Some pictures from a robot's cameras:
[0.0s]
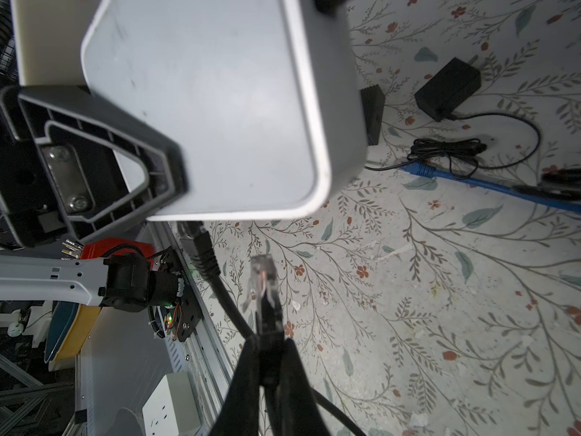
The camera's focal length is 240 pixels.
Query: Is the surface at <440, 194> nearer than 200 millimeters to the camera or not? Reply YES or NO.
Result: NO
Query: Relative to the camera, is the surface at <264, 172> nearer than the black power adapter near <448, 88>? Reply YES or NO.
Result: YES
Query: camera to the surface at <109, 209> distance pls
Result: About 95 millimeters
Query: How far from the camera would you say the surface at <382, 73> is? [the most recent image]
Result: About 351 millimeters
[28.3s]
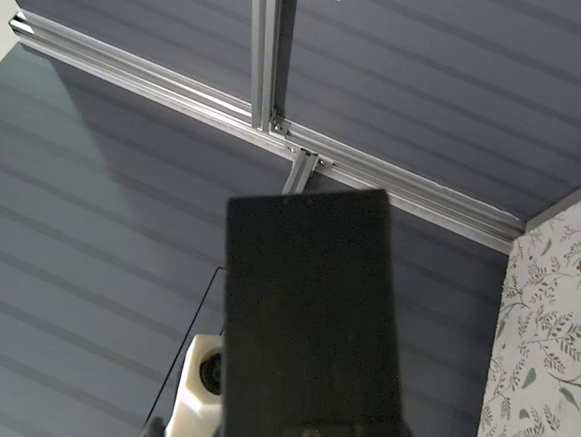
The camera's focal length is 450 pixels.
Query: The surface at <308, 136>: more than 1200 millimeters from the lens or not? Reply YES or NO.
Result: NO
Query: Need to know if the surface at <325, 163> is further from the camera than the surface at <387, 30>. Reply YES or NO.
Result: YES
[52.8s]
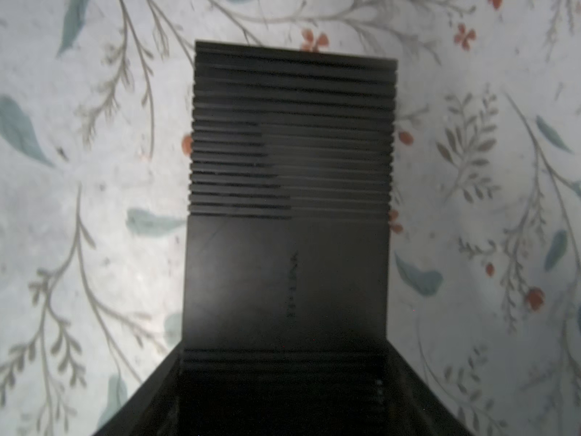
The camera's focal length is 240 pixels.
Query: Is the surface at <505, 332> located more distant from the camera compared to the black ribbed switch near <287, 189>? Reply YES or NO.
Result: YES
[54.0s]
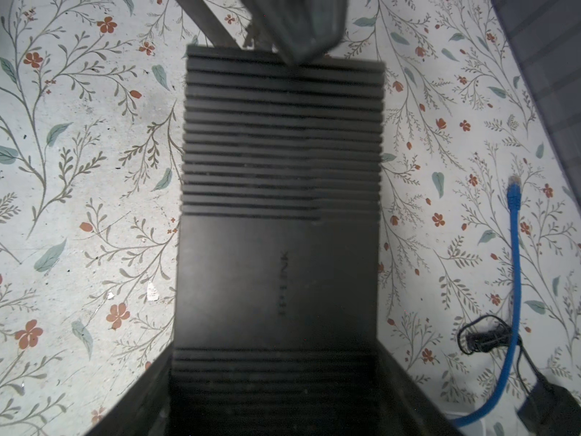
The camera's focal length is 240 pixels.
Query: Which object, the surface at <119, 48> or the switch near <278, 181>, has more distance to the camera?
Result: The surface at <119, 48>
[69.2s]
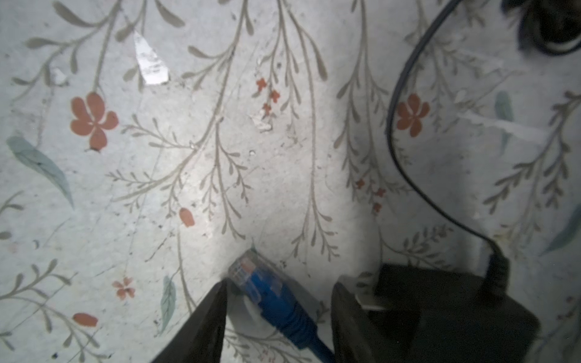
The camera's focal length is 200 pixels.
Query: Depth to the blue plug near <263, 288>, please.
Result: About 85 millimeters
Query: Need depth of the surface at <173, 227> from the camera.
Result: About 86 millimeters
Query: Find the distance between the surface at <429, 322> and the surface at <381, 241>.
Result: About 30 millimeters
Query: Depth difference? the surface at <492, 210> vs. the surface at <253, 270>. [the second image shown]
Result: About 679 millimeters
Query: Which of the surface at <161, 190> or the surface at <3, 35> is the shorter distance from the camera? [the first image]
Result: The surface at <161, 190>
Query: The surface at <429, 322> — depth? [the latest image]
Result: About 78 millimeters
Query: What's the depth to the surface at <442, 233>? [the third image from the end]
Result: About 122 millimeters
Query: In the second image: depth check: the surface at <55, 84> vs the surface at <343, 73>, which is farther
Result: The surface at <55, 84>
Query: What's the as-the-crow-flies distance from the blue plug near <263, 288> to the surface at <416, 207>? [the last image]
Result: About 74 millimeters
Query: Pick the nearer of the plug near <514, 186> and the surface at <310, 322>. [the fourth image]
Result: The surface at <310, 322>
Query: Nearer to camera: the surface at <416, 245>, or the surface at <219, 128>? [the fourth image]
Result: The surface at <219, 128>
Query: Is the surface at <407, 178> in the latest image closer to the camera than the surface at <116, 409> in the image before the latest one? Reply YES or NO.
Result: NO
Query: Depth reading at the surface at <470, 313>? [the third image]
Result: About 125 millimeters
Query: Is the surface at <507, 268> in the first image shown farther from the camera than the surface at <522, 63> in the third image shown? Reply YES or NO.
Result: YES
